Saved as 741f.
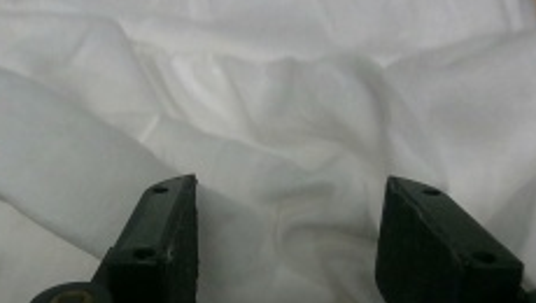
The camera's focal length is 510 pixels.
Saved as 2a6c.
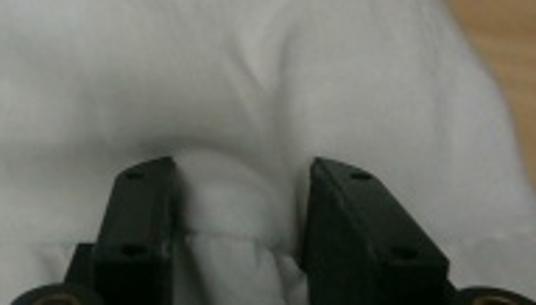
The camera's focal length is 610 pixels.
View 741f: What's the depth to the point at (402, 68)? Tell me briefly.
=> The camera is 200 millimeters from the point at (402, 68).
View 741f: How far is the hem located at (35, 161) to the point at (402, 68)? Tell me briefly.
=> Just about 136 millimeters.
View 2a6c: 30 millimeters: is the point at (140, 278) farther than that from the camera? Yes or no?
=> yes
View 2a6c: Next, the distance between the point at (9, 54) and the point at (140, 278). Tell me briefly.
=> Straight line: 72 millimeters.
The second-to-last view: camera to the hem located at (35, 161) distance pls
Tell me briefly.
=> 155 millimeters from the camera.
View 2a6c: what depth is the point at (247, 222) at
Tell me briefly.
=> The depth is 101 millimeters.
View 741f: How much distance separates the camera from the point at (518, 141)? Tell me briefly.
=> It's roughly 184 millimeters from the lens.
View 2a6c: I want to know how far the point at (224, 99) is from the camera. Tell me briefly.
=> Looks like 119 millimeters.
